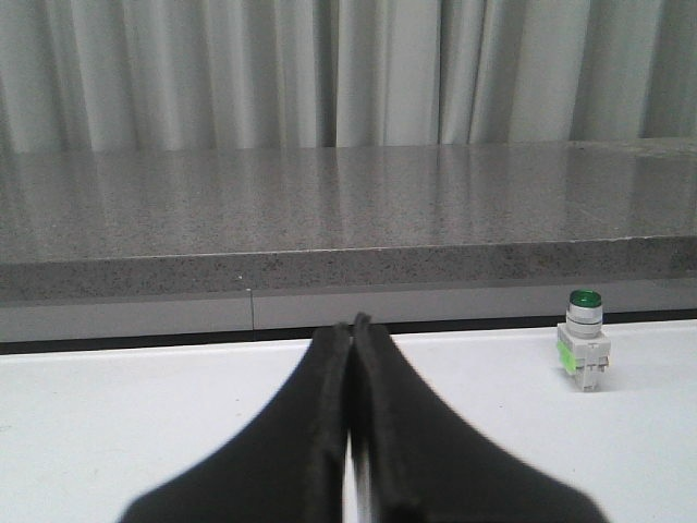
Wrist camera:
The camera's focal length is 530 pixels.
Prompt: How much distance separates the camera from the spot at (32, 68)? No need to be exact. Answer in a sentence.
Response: The spot at (32, 68) lies at roughly 1045 millimeters from the camera.

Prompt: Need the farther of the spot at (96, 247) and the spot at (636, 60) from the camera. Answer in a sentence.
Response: Of the spot at (96, 247) and the spot at (636, 60), the more distant from the viewpoint is the spot at (636, 60).

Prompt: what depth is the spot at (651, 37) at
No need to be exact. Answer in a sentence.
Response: The distance from the camera to the spot at (651, 37) is 1111 millimeters.

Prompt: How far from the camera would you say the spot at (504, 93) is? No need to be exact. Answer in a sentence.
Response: The camera sees the spot at (504, 93) at a depth of 1160 millimeters.

